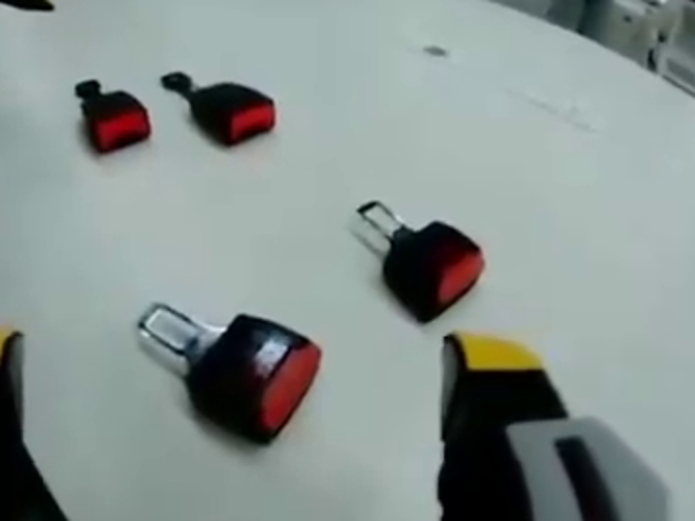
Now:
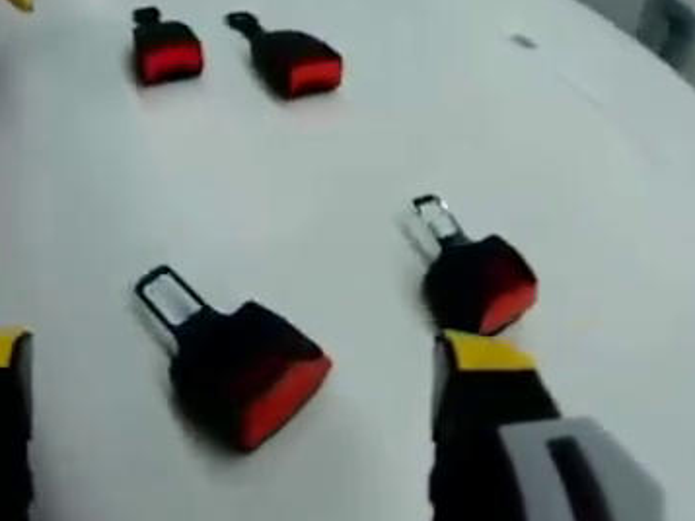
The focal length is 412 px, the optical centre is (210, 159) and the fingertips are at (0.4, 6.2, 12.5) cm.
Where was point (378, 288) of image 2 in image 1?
[343, 283]
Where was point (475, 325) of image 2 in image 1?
[434, 296]
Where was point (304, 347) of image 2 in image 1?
[296, 341]
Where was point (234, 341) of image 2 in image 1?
[236, 349]
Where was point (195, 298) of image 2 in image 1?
[191, 324]
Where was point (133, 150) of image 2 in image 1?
[103, 211]
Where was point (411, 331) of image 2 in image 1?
[380, 313]
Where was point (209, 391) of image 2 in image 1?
[222, 398]
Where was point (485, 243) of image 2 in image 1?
[427, 230]
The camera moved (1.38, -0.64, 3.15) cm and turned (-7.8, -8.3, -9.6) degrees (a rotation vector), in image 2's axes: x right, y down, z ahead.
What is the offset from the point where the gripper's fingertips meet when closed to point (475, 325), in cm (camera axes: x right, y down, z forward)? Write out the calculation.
Match in image 1: (434, 296)
Lens distortion: too large to triangulate
Estimated depth ~ 14.3 cm
Right of the camera ~ 11.7 cm
Down from the camera ~ 7.3 cm
Offset = (right, down, depth) - fingertips = (11.7, 7.3, 14.3) - (0.4, 6.2, 12.5) = (11.3, 1.1, 1.8) cm
Would the fingertips close on that exact spot? no
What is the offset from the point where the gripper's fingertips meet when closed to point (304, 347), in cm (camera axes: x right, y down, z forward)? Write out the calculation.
Match in image 1: (296, 341)
Lens distortion: noticeable, but triangulation still works here
Without the rotation = (296, 341) rotated by (7.8, 8.3, 9.6) degrees = (327, 299)
Shift in y = 299 - 347 = -48 px
Pixels from centre = 299 - 159 = 140 px
Depth = (focal length * move down - pixels from centre * move ahead) / shift = (412 * (-0.64) - 140 * 3.15) / (-48) = (-263.68 - 441) / (-48) = -704.68 / (-48) = 14.7 cm
Right of the camera ~ 3.7 cm
Down from the camera ~ 7.4 cm
Offset = (right, down, depth) - fingertips = (3.7, 7.4, 14.7) - (0.4, 6.2, 12.5) = (3.3, 1.2, 2.2) cm
Would the fingertips close on that exact spot? no
